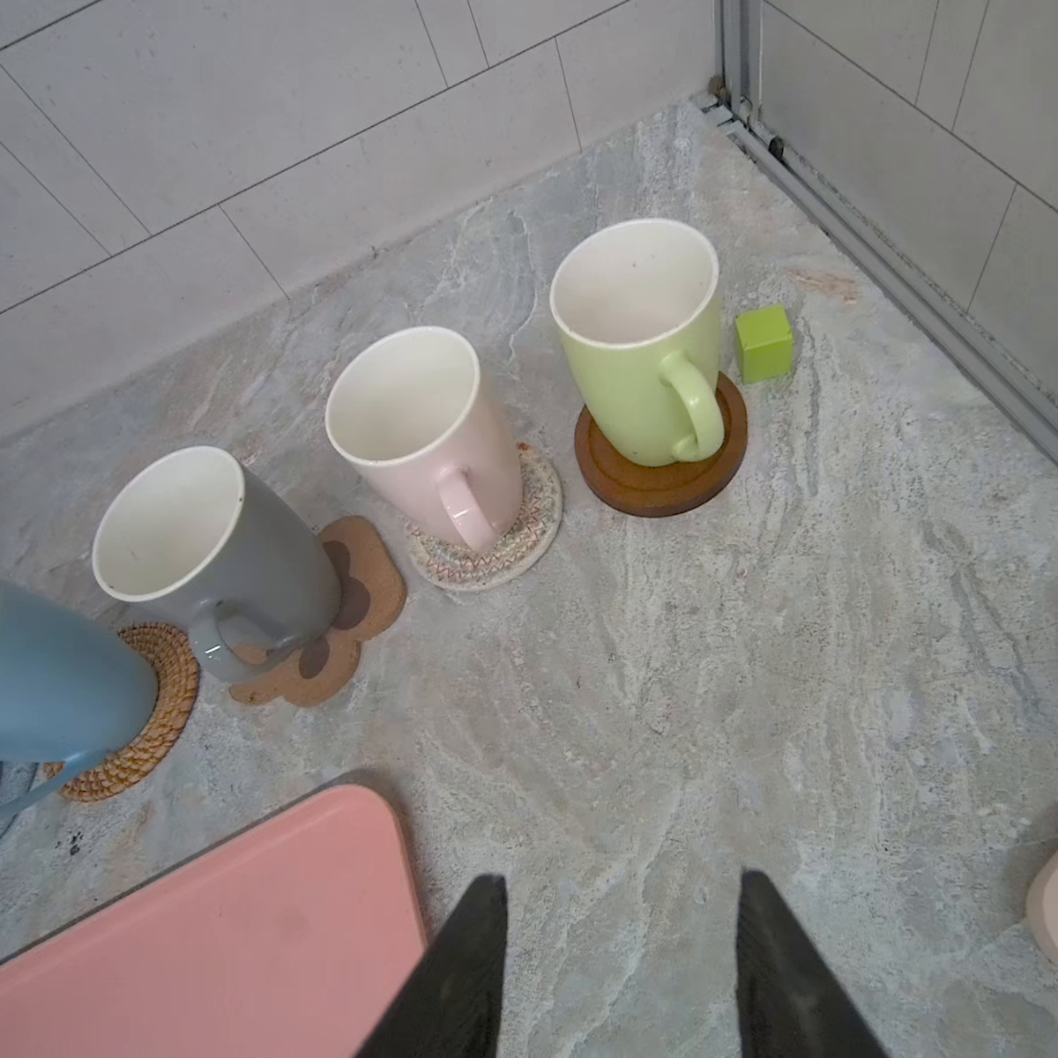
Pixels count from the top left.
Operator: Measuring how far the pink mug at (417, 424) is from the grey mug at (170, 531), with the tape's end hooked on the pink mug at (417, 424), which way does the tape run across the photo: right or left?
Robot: left
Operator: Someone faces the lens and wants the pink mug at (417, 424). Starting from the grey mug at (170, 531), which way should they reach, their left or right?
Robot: left
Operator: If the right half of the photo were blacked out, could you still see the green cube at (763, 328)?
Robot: no
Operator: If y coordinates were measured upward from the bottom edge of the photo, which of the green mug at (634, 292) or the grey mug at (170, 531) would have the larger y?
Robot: the green mug
